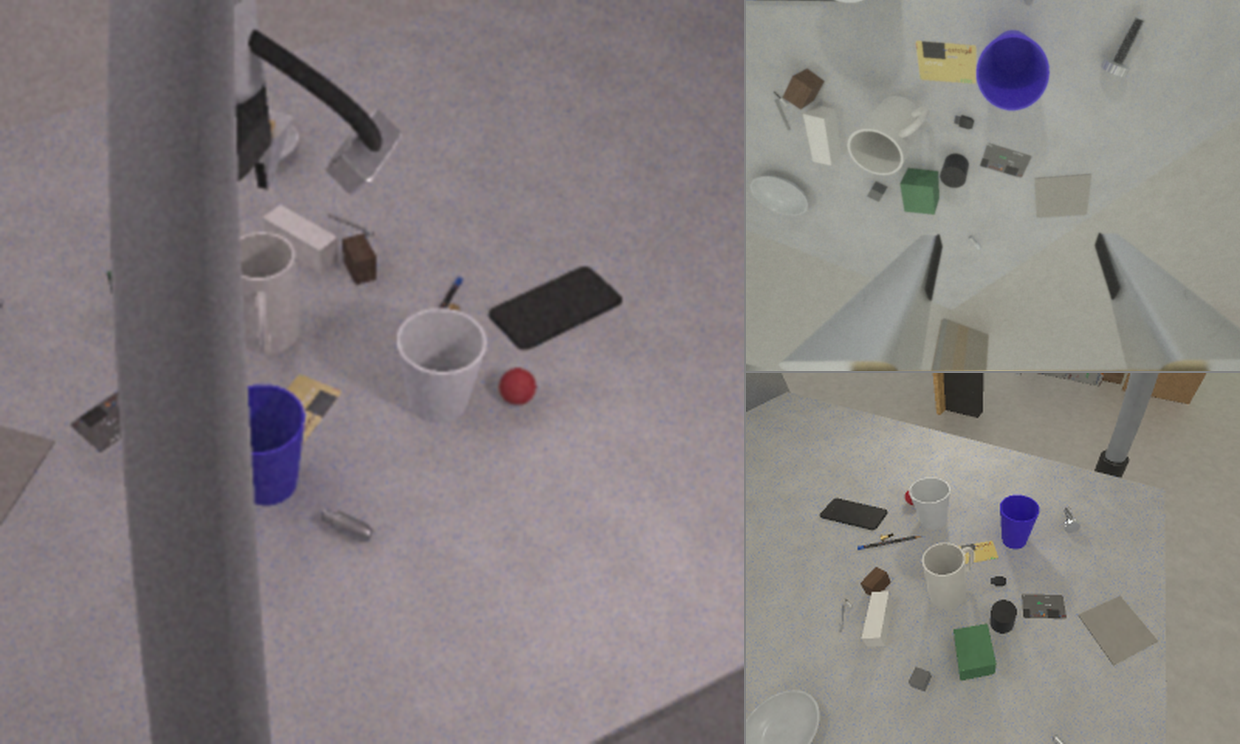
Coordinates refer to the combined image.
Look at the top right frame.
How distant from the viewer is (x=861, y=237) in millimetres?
675

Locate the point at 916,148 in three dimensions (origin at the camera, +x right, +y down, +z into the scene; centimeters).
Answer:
(-14.0, -6.8, 50.7)

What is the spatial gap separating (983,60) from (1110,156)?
0.963ft

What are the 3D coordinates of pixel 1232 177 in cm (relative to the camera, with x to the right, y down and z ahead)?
(116.9, -3.7, 130.2)

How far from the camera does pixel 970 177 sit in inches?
21.33

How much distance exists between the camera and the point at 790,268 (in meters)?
1.981

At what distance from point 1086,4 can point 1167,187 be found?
1288mm

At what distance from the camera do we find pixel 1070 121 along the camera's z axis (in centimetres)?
45.8

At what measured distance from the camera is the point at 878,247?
69.9cm

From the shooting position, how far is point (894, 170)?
399mm

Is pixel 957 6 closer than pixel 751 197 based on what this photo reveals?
Yes

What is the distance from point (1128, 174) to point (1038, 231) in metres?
0.230

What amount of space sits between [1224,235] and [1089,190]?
1562 mm

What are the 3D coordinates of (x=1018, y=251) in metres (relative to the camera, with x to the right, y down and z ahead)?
(0.063, 0.166, 0.682)

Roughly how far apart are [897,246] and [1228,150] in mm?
1443

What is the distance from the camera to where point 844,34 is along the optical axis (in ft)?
1.298

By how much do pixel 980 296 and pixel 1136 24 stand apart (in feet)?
6.818

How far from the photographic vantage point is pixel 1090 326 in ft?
7.690

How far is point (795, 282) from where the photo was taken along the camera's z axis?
82.41 inches
